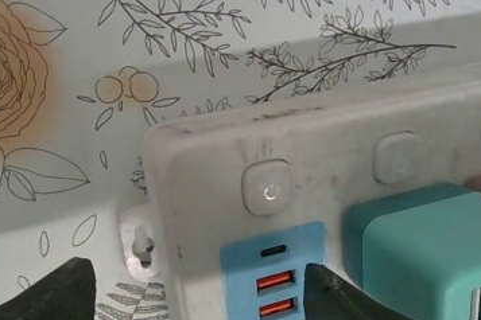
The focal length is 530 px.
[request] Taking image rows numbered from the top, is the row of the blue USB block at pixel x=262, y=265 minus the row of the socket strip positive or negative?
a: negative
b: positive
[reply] b
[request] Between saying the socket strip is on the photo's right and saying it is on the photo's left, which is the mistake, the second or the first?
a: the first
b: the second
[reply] b
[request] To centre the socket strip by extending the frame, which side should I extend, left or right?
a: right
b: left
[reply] a
